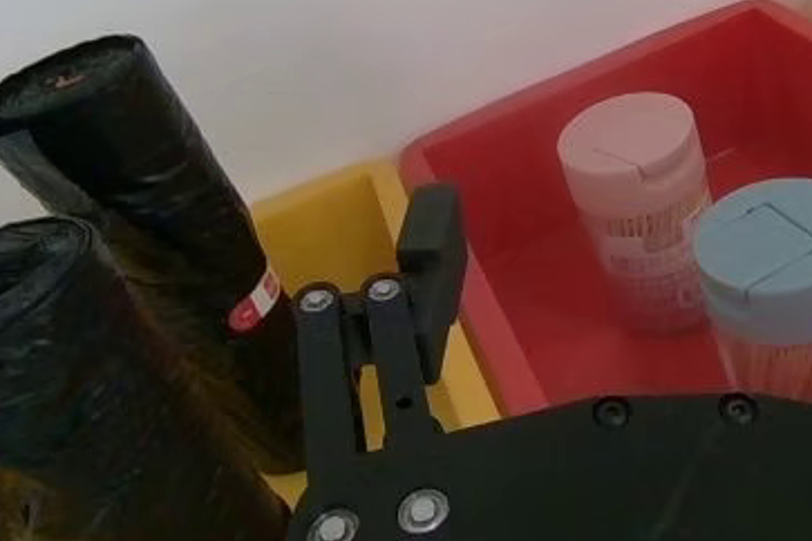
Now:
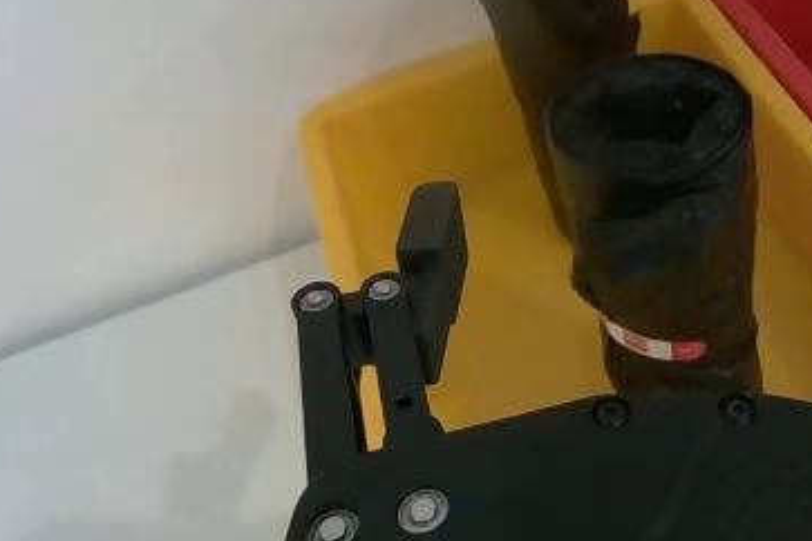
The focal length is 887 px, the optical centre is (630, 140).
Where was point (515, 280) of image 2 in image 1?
hidden
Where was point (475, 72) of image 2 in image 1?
hidden
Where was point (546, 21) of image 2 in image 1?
[72, 206]
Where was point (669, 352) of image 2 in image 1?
out of view
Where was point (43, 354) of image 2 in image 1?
out of view
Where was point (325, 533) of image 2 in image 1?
on the gripper
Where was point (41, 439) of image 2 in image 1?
out of view
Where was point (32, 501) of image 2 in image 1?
out of view
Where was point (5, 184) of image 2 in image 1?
out of view
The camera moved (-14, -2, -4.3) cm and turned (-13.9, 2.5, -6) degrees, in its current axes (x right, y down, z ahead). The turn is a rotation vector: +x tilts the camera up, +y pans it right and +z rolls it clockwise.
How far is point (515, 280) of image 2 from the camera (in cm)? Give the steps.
Same point in image 1: hidden, so can't triangulate
Depth ≈ 37.7 cm
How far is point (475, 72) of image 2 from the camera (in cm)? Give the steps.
Same point in image 1: hidden, so can't triangulate
Depth ≈ 37.7 cm
